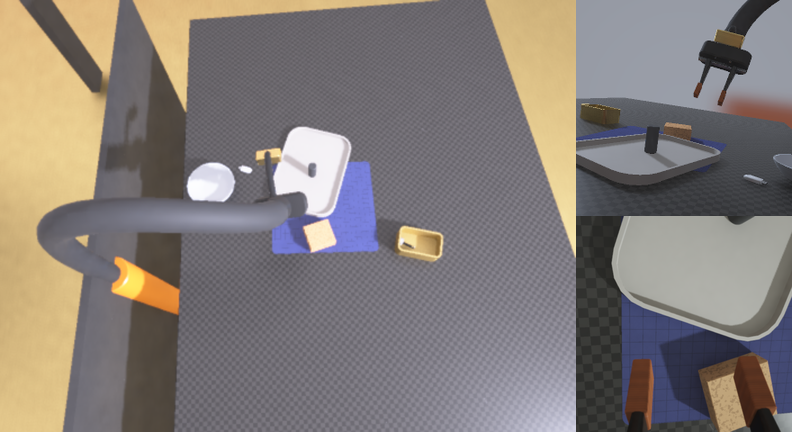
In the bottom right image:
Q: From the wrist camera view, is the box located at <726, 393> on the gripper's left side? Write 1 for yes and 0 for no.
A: 0
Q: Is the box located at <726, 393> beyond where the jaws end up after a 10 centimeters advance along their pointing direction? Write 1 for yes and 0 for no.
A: 0
